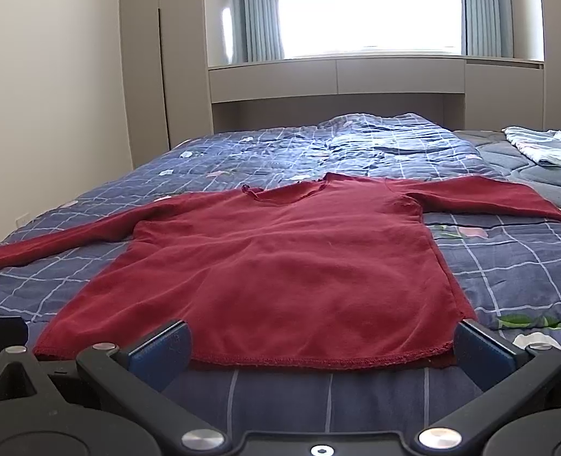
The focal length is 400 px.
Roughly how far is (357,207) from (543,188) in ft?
1.53

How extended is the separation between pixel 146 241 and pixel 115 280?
0.423 ft

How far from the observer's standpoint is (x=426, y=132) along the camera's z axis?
119.3 centimetres

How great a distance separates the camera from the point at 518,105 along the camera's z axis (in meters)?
1.86

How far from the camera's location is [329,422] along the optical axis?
0.812 ft

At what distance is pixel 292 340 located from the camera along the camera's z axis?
298mm

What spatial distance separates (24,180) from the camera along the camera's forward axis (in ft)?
4.89

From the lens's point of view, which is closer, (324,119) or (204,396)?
(204,396)

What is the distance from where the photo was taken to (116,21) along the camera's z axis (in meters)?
2.04

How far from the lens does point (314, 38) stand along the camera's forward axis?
248.3 cm

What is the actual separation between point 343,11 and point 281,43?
0.48 m

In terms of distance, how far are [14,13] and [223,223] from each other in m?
1.57

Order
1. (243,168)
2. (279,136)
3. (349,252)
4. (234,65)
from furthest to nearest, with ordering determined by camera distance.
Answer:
(234,65)
(279,136)
(243,168)
(349,252)

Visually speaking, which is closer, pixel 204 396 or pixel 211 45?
pixel 204 396

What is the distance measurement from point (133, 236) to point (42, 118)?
54.90 inches

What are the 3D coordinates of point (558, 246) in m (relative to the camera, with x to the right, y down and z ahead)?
(0.321, 0.022, 0.392)

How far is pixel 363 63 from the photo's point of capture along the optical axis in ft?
6.45

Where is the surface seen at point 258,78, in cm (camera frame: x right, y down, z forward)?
(-12.9, -80.5, 209.5)

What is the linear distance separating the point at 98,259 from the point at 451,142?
904 mm

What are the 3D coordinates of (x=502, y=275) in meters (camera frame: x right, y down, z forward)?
(0.215, 0.048, 0.352)

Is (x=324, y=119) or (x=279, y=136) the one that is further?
(x=324, y=119)

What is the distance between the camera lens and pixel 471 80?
1877mm

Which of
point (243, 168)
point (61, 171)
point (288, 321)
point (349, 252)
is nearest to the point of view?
point (288, 321)
